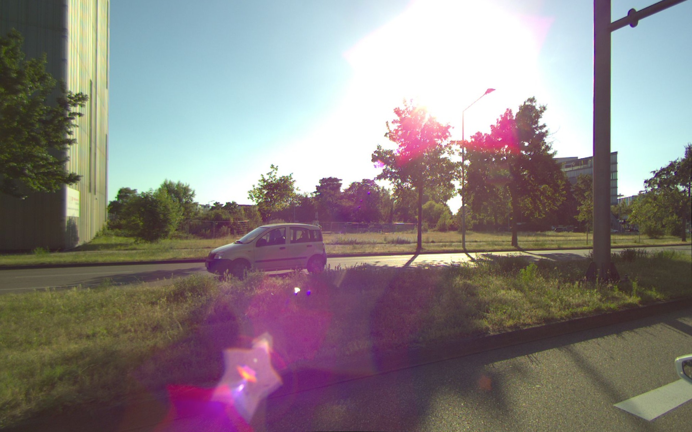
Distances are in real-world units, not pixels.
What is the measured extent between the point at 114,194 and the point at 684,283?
51700 mm

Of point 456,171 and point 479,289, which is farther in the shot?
point 456,171

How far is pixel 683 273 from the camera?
914 cm

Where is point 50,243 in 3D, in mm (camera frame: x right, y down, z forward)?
(-16569, 1329, 19725)

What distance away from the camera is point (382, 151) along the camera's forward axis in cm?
2316

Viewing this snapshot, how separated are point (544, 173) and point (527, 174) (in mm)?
1405

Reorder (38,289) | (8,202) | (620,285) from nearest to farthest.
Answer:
(620,285)
(38,289)
(8,202)

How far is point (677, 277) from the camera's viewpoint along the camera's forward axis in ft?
27.1

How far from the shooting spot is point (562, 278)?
8.00 meters

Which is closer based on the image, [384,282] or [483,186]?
[384,282]

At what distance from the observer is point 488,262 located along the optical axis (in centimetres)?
1034

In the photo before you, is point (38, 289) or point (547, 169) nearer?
point (38, 289)

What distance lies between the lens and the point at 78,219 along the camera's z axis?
23.7 metres

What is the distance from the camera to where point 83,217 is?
83.0ft

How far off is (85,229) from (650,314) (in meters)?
31.8

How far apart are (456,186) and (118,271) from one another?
22.5 metres

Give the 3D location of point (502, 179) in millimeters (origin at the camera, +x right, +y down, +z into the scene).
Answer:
(11672, -2887, 26921)

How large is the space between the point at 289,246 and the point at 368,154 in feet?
46.1

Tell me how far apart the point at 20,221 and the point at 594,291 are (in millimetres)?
25550

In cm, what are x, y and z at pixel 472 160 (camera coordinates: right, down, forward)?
(924, -423, 2653)

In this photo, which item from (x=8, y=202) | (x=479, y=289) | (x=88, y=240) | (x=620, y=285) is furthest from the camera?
(x=88, y=240)

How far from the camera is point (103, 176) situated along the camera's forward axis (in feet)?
113

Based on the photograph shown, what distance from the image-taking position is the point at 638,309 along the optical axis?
19.4 feet
